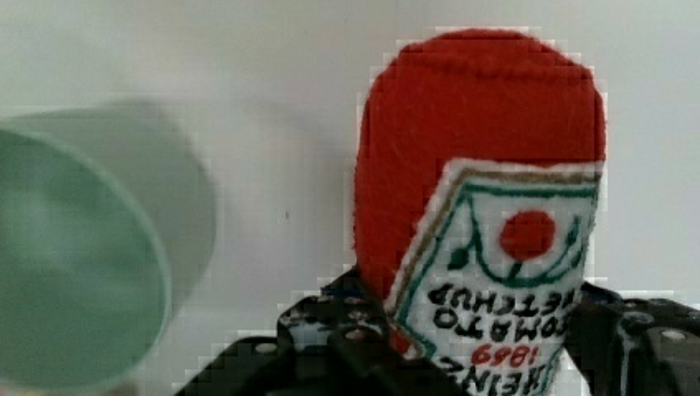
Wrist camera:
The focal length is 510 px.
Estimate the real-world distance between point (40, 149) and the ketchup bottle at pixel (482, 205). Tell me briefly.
About 19.5 cm, straight-line.

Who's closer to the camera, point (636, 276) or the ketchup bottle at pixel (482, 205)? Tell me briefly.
It's the ketchup bottle at pixel (482, 205).

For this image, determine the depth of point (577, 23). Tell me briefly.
21.5 cm, roughly.

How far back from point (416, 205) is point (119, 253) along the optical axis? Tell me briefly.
My estimate is 10.5 cm.

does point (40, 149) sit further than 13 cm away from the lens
Yes.

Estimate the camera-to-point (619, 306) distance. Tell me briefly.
Roughly 12.9 cm.

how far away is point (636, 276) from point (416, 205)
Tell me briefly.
Roughly 14.8 cm.

